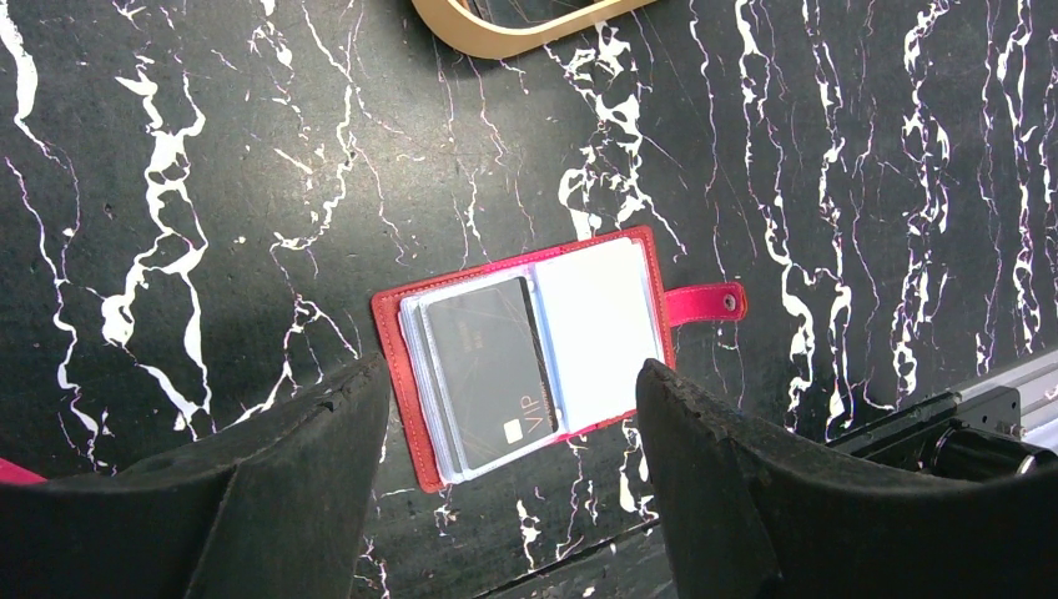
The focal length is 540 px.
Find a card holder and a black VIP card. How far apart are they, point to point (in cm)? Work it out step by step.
Card holder: at (523, 336), depth ≈ 27.3 cm
Black VIP card: at (479, 323), depth ≈ 26.2 cm
Offset in the image plane ≈ 2.2 cm
Depth offset = 27.3 − 26.2 = 1.1 cm
Straight-line distance = √(offset in the image plane² + depth offset²) = √(2.2² + 1.1²) = 2.5 cm
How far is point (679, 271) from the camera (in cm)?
32.1
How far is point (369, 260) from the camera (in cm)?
25.5
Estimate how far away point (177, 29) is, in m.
0.218
